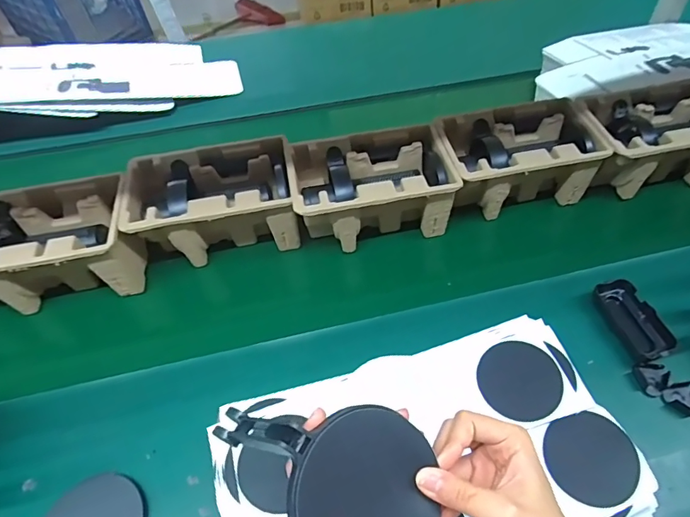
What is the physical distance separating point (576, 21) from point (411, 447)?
3.651ft

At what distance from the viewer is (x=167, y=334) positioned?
72.9cm

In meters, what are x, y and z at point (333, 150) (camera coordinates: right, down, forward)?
(-0.014, -0.154, 0.659)

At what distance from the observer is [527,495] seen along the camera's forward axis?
0.263 meters

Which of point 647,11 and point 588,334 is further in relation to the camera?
point 647,11

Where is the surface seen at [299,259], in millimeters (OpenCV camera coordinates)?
(-66, 2, 688)

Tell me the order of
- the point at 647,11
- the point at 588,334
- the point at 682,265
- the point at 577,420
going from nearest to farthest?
the point at 577,420, the point at 588,334, the point at 682,265, the point at 647,11

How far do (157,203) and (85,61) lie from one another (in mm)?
582

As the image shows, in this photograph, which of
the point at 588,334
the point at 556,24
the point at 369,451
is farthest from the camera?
the point at 556,24

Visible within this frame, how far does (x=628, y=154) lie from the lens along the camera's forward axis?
0.596 meters

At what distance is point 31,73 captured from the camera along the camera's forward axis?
963 mm

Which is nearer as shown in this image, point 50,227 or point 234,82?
point 50,227

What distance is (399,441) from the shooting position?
0.281 m

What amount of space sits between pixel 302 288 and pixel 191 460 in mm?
285

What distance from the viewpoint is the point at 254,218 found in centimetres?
64.7

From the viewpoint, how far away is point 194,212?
1.951 feet

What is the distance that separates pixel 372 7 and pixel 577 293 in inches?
61.31

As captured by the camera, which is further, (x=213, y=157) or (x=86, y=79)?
(x=86, y=79)

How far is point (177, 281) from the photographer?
2.263 ft

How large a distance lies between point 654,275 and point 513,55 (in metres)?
0.756

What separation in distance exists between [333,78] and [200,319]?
2.811 ft

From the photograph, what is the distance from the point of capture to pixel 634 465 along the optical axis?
0.426m

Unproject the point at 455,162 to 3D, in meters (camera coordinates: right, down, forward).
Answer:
(0.154, -0.131, 0.611)
